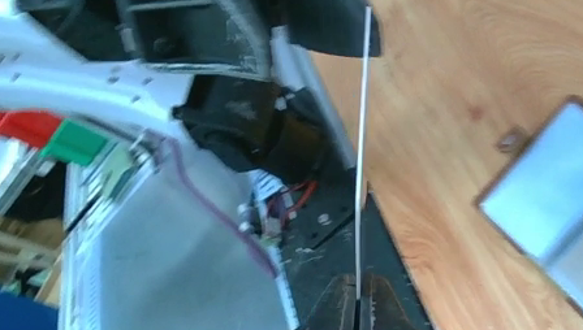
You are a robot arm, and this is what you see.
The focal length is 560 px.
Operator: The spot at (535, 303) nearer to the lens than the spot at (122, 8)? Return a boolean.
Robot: false
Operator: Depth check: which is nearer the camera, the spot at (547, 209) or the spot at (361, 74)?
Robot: spot at (547, 209)
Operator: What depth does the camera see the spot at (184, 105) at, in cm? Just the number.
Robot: 48.2
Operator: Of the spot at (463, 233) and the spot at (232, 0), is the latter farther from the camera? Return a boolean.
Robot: false
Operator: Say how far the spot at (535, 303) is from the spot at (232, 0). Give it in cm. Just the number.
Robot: 27.9
